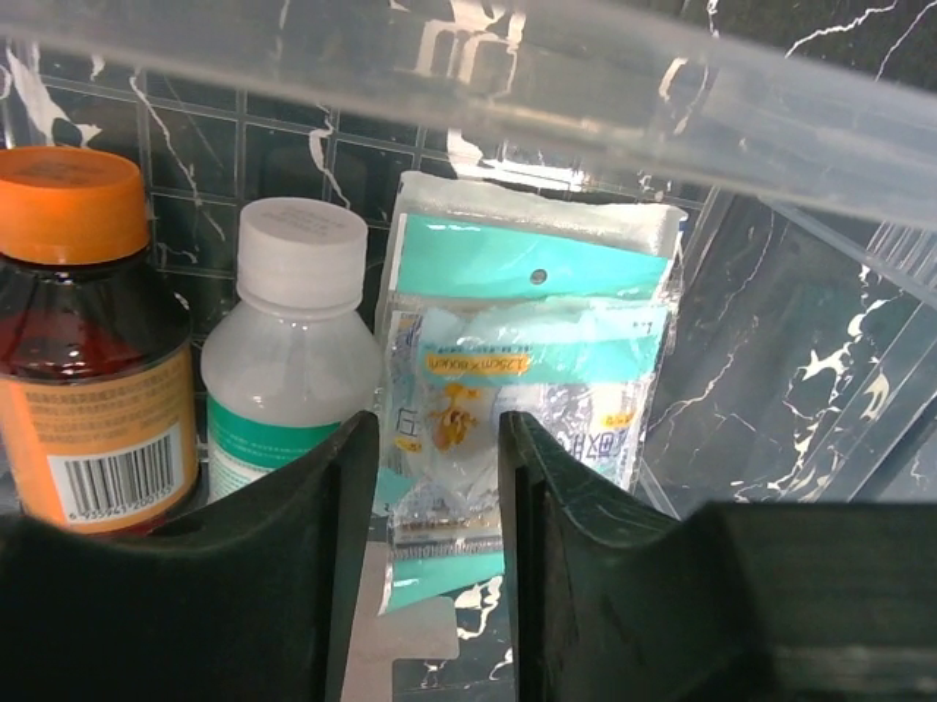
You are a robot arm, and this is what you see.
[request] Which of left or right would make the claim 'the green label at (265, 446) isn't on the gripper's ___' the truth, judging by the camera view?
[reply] right
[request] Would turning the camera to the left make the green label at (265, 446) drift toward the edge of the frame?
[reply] no
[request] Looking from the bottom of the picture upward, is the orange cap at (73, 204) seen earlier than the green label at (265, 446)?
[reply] no
